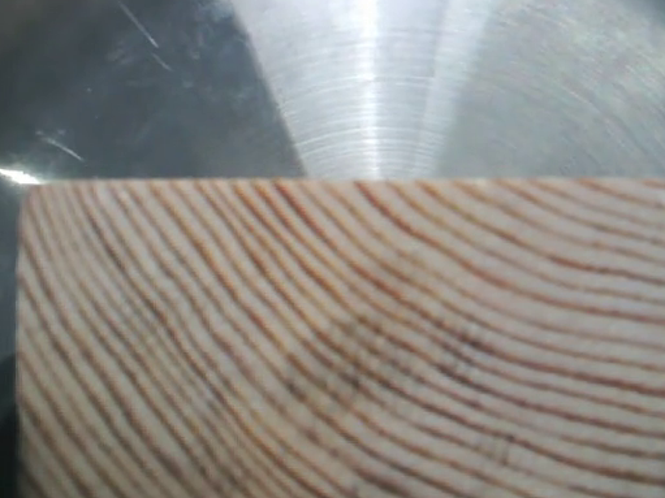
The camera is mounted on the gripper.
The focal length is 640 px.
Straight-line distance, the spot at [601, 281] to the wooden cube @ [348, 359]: 2.8 cm.
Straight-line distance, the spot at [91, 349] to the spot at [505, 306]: 4.4 cm.
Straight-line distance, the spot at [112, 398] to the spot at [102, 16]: 12.4 cm.
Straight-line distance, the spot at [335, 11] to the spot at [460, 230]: 10.6 cm.
